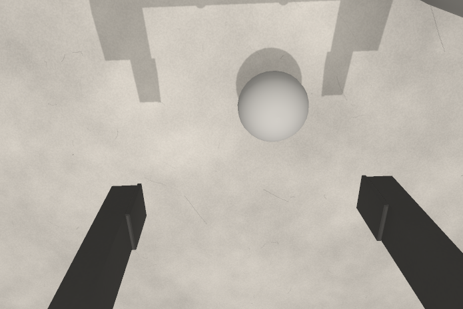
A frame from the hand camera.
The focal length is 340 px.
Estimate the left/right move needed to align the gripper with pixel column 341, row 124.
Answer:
Seen from the wrist camera, pixel column 341, row 124 is offset from the fingertips by 5.6 centimetres right.
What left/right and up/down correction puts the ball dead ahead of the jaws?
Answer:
The end effector points straight at the ball after shifting 1.2 centimetres right and 2.4 centimetres up.
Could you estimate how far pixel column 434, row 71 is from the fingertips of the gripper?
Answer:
Distance from the claw tips to pixel column 434, row 71 is estimated at 12.4 centimetres.
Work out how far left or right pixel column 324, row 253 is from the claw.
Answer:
The side-to-side move that centers the gripper on pixel column 324, row 253 is 5.8 centimetres right.
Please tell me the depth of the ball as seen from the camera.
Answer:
The camera's distance to the ball comes out to 14.7 centimetres.
